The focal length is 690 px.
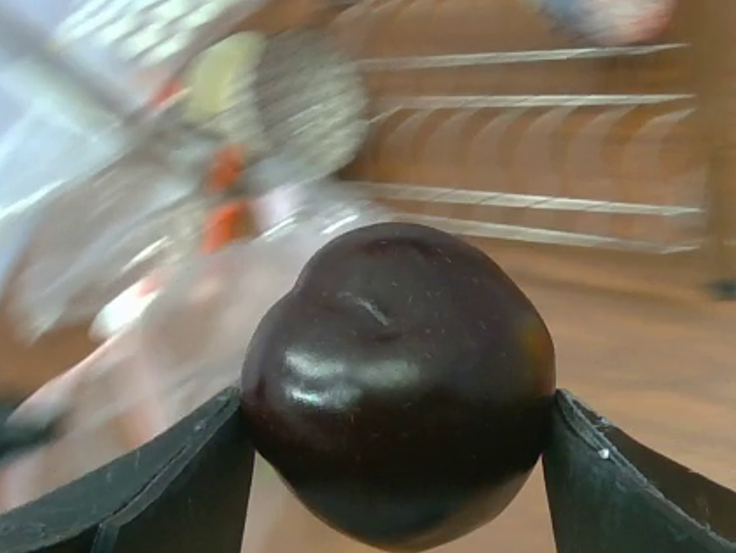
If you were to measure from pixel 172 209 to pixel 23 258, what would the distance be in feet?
0.817

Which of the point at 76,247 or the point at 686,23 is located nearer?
the point at 686,23

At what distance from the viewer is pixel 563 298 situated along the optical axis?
480 mm

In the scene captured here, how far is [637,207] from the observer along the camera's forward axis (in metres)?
0.472

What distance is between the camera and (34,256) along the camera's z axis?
0.782m

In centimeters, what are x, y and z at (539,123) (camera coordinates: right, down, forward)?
(13.2, -11.7, 52.9)

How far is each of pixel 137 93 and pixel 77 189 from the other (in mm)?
133

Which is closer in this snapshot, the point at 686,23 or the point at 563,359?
the point at 686,23

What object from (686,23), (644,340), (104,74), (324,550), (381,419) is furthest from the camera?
(104,74)

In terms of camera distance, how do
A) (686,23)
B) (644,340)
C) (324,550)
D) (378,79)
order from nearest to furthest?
(686,23)
(644,340)
(324,550)
(378,79)

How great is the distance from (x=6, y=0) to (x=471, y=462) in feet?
2.864

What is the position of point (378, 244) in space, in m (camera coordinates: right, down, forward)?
(0.002, -0.006, 0.123)

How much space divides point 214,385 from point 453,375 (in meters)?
0.184

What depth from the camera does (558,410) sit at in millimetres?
128

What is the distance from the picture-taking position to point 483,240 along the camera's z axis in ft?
1.737

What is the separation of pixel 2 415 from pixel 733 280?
40.9cm

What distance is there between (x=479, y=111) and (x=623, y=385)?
25.0cm

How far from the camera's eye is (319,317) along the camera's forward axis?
0.370 feet

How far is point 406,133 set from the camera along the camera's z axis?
0.591 metres

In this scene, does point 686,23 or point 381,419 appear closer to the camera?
point 381,419

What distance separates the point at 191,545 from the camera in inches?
3.96

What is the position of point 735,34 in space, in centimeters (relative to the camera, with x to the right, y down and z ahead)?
(26.5, -17.5, 48.9)

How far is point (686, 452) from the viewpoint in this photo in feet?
1.324
